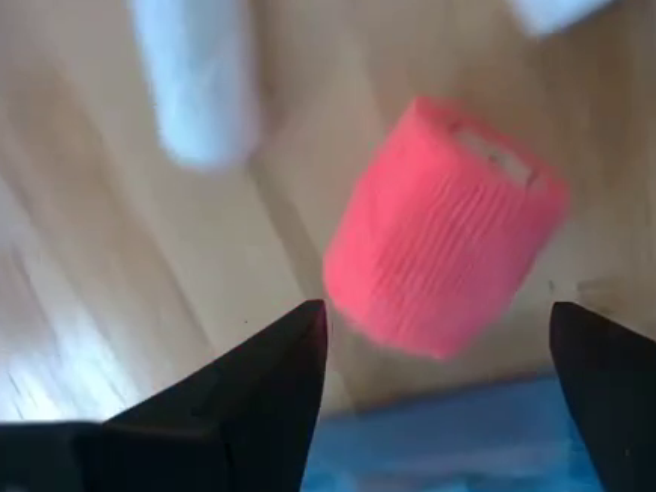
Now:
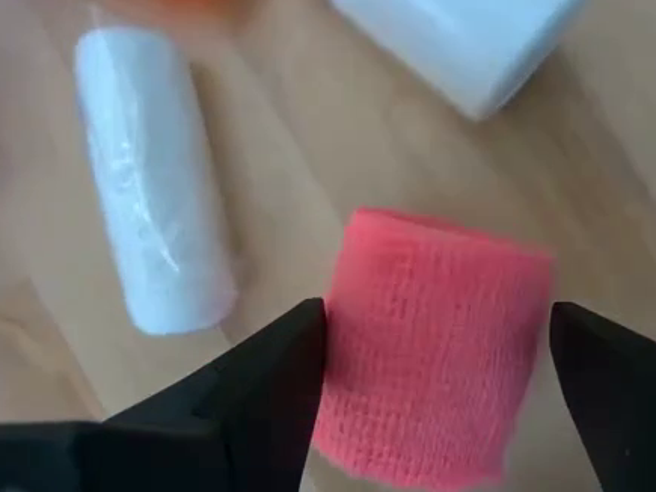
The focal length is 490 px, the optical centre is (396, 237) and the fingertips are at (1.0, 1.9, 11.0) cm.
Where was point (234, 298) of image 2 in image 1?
[262, 141]
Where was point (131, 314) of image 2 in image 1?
[164, 135]
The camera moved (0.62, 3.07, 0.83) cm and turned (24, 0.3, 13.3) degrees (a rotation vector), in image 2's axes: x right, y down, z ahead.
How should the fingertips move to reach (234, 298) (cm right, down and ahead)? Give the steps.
In image 1: (262, 141)
Lens distortion: small
Without the rotation = (262, 141) rotated by (-24, -0.3, -13.3) degrees = (262, 383)
Disparity in y = 383 - 298 = 85 px
Pixels from centre = 383 - 237 = 146 px
Depth = (focal length * move down - pixels from centre * move ahead) / disparity = (490 * 3.07 - 146 * 0.83) / 85 = (1504.3 - 121.18) / 85 = 1383.12 / 85 = 16.3 cm
Right of the camera = (x - centre x) * depth / focal length = (234 - 396) * 16.3 / 490 = -5.4 cm
Down from the camera = (y - centre y) * depth / focal length = (298 - 237) * 16.3 / 490 = 2.0 cm
Offset = (right, down, depth) - fingertips = (-5.4, 2.0, 16.3) - (1.0, 1.9, 11.0) = (-6.4, 0.1, 5.3) cm
Would closing now pinch that exact spot? no
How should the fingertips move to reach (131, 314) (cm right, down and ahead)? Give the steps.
In image 1: (164, 135)
Lens distortion: small
Without the rotation = (164, 135) rotated by (-24, -0.3, -13.3) degrees = (162, 400)
Disparity in y = 400 - 314 = 86 px
Pixels from centre = 400 - 237 = 163 px
Depth = (focal length * move down - pixels from centre * move ahead) / disparity = (490 * 3.07 - 163 * 0.83) / 86 = (1504.3 - 135.29) / 86 = 1369.01 / 86 = 15.9 cm
Right of the camera = (x - centre x) * depth / focal length = (131 - 396) * 15.9 / 490 = -8.6 cm
Down from the camera = (y - centre y) * depth / focal length = (314 - 237) * 15.9 / 490 = 2.5 cm
Offset = (right, down, depth) - fingertips = (-8.6, 2.5, 15.9) - (1.0, 1.9, 11.0) = (-9.6, 0.6, 4.9) cm
Would closing now pinch that exact spot? no
